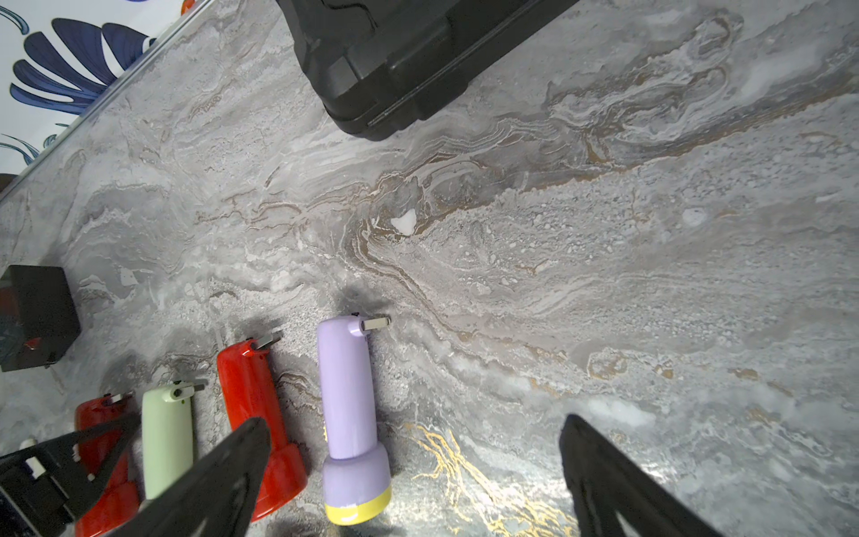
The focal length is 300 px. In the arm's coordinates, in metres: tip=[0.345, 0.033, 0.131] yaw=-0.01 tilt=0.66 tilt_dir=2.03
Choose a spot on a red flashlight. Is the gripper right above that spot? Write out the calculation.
Red flashlight: pixel (248, 390)
Where the gripper would land: (476, 361)
Error right in the picture ≈ -0.182 m
Error up in the picture ≈ -0.030 m
Picture right, in the arm's axes = (cos(yaw), sin(yaw)) = (cos(-0.01), sin(-0.01)) = (1.000, -0.010)
Picture up, in the arm's axes = (-sin(yaw), cos(yaw)) = (0.010, 1.000)
Move = error right × picture right + error up × picture up = -0.182 × (1.000, -0.010) + (-0.030) × (0.010, 1.000) = (-0.182, -0.028) m
Target = tip + move = (0.345, 0.033) + (-0.182, -0.028) = (0.163, 0.005) m
Distance to move = √((-0.182)² + (-0.028)²) = 0.184 m
Lined up (within 0.02 m)? 0.184 ≥ 0.02, so no
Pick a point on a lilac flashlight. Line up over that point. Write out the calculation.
Lilac flashlight: pixel (356, 470)
Where the gripper would land: (476, 361)
Error right in the picture ≈ -0.074 m
Error up in the picture ≈ -0.065 m
Picture right, in the arm's axes = (cos(yaw), sin(yaw)) = (cos(-0.01), sin(-0.01)) = (1.000, -0.010)
Picture up, in the arm's axes = (-sin(yaw), cos(yaw)) = (0.010, 1.000)
Move = error right × picture right + error up × picture up = -0.074 × (1.000, -0.010) + (-0.065) × (0.010, 1.000) = (-0.075, -0.064) m
Target = tip + move = (0.345, 0.033) + (-0.075, -0.064) = (0.270, -0.031) m
Distance to move = √((-0.075)² + (-0.064)²) = 0.099 m
Lined up before the move (within 0.02 m)? 0.099 ≥ 0.02, so no
